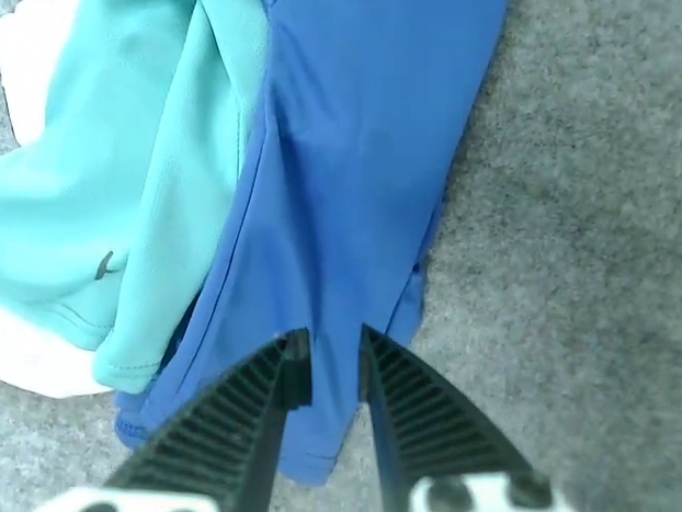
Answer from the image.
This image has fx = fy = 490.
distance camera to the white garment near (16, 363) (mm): 229
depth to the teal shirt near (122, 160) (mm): 177
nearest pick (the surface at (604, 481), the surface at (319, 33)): surface at (319, 33)
